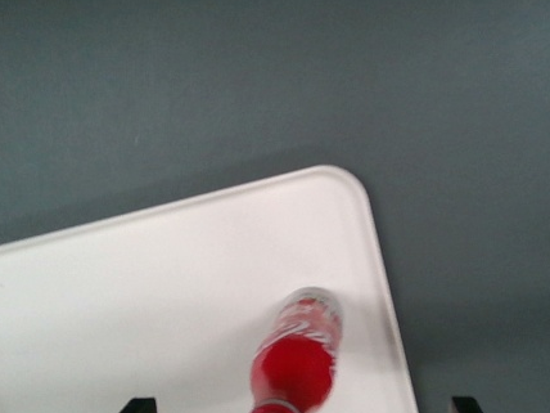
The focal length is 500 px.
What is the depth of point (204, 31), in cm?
37.2
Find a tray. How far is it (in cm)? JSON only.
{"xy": [64, 324], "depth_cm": 41.2}
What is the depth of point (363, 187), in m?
0.380
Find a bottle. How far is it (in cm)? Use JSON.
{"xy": [293, 364], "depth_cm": 26.8}
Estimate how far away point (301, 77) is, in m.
0.374
